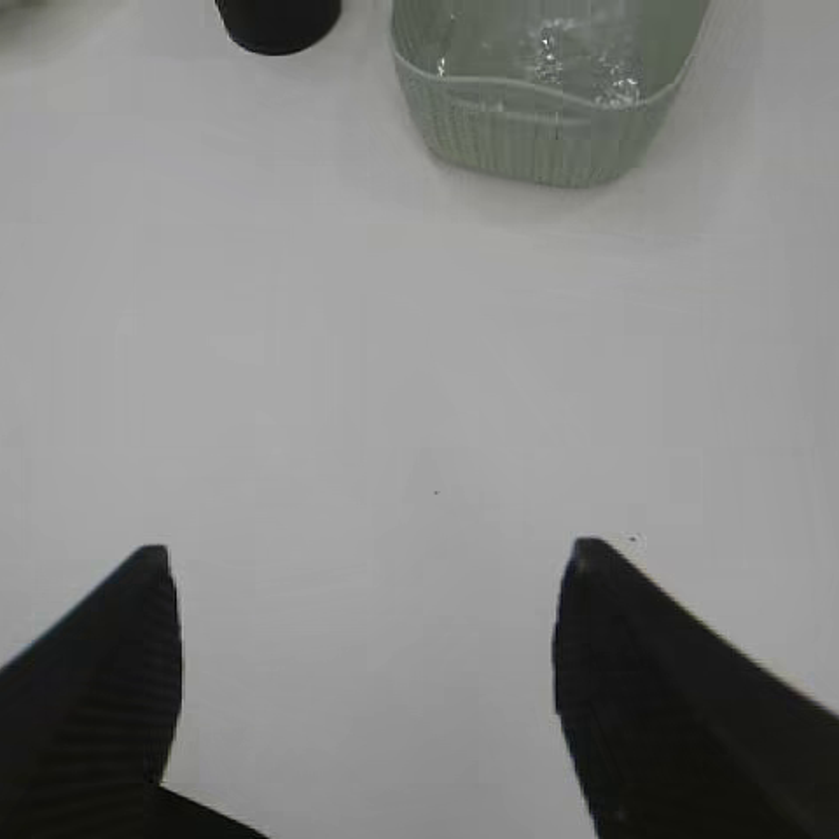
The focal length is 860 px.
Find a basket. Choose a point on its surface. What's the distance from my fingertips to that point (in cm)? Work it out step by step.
Where the fingertips would meet: at (362, 567), depth: about 12.1 cm
Basket: at (542, 142), depth: about 43.9 cm
Ahead = object depth - fingertip depth = 43.9 - 12.1 = 31.8 cm
Right of the fingertips: about 8.9 cm
Down from the fingertips: about -15.0 cm
Total distance = sqrt(ahead^2 + right^2 + down^2) = sqrt(31.8^2 + 8.9^2 + (-15.0)^2) = 36.3 cm
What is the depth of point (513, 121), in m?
0.428
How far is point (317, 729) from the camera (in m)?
0.408
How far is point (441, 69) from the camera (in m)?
0.481
